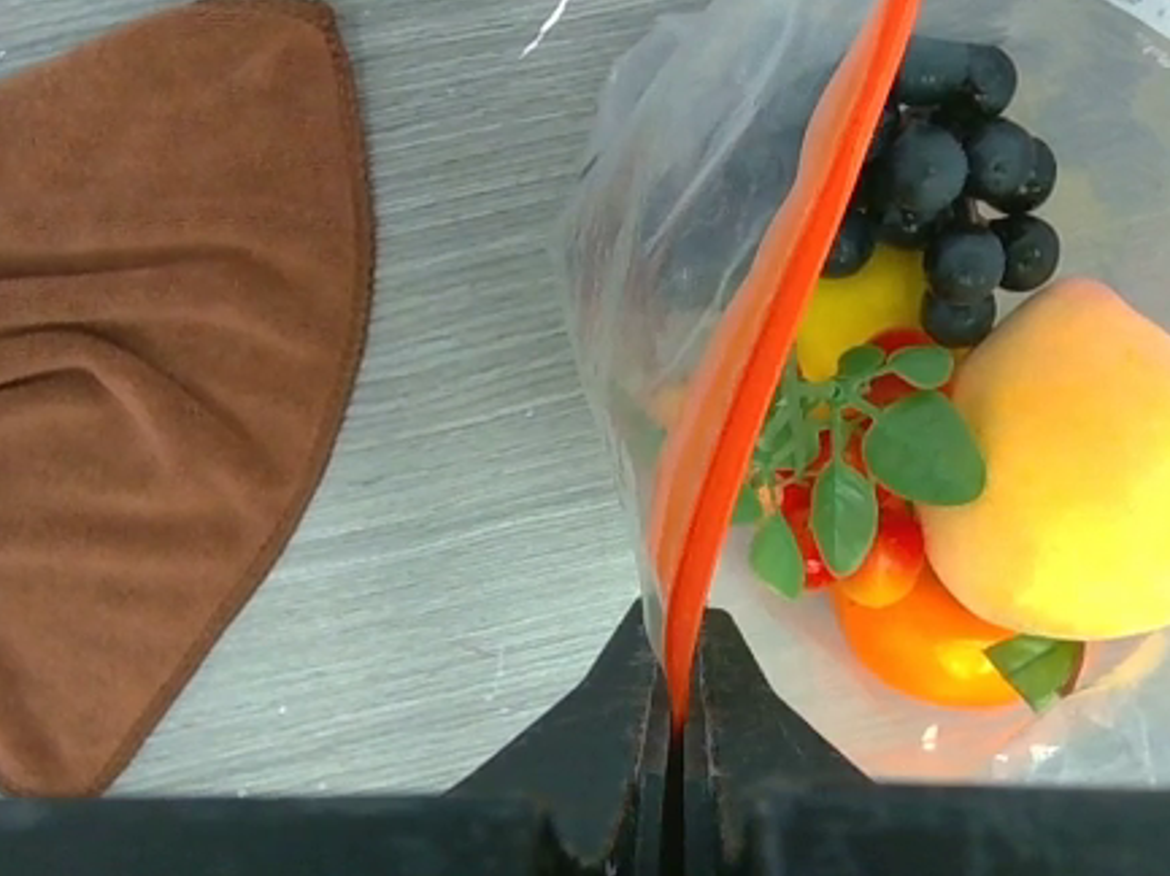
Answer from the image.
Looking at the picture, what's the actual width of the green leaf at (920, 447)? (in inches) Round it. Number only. 1
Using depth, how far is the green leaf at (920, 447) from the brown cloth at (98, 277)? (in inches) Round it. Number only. 10
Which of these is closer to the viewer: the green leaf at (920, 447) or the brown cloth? green leaf
